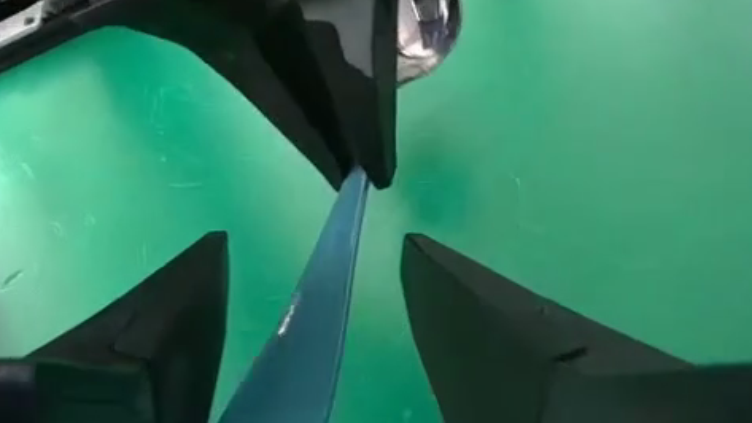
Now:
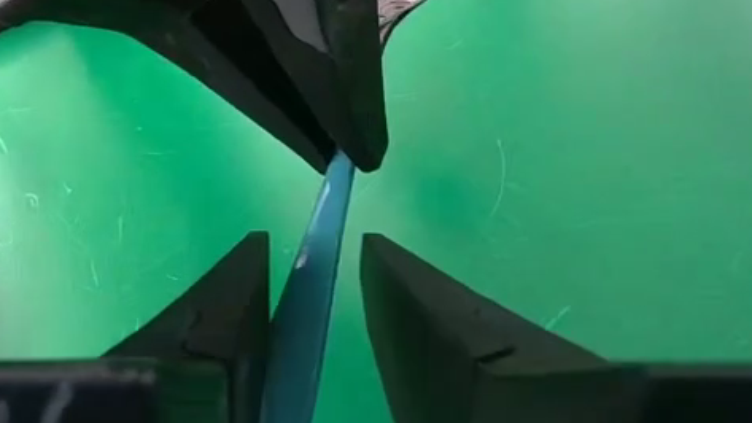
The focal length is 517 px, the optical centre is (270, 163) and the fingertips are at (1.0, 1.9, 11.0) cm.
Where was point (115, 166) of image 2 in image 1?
[138, 197]
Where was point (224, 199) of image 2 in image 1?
[247, 231]
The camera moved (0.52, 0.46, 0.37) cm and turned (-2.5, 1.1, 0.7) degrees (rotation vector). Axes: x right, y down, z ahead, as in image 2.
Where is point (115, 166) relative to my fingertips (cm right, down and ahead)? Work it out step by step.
Match in image 1: (138, 197)
Lens distortion: small
Without the rotation = (138, 197) rotated by (2.5, -1.1, -0.7) degrees = (128, 176)
Shift in x = 128 − 115 = 13 px
Pixels from centre = 128 − 270 = -142 px
Depth = (focal length × move right − pixels from centre × move ahead) / shift = (517 × 0.52 − (-142) × 0.37) / 13 = (268.84 − (-52.54)) / 13 = 321.38 / 13 = 24.7 cm
Right of the camera = (x − centre x) × depth / focal length = (115 − 270) × 24.7 / 517 = -7.4 cm
Down from the camera = (y − centre y) × depth / focal length = (166 − 163) × 24.7 / 517 = 0.1 cm
Offset = (right, down, depth) − fingertips = (-7.4, 0.1, 24.7) − (1.0, 1.9, 11.0) = (-8.4, -1.8, 13.7) cm
Would the fingertips close on that exact spot? no
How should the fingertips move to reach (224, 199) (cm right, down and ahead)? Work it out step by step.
Match in image 1: (247, 231)
Lens distortion: small
Without the rotation = (247, 231) rotated by (2.5, -1.1, -0.7) degrees = (238, 209)
Shift in x = 238 − 224 = 14 px
Pixels from centre = 238 − 270 = -32 px
Depth = (focal length × move right − pixels from centre × move ahead) / shift = (517 × 0.52 − (-32) × 0.37) / 14 = (268.84 − (-11.84)) / 14 = 280.68 / 14 = 20.0 cm
Right of the camera = (x − centre x) × depth / focal length = (224 − 270) × 20.0 / 517 = -1.8 cm
Down from the camera = (y − centre y) × depth / focal length = (199 − 163) × 20.0 / 517 = 1.4 cm
Offset = (right, down, depth) − fingertips = (-1.8, 1.4, 20.0) − (1.0, 1.9, 11.0) = (-2.8, -0.5, 9.0) cm
Would the fingertips close on that exact spot? no
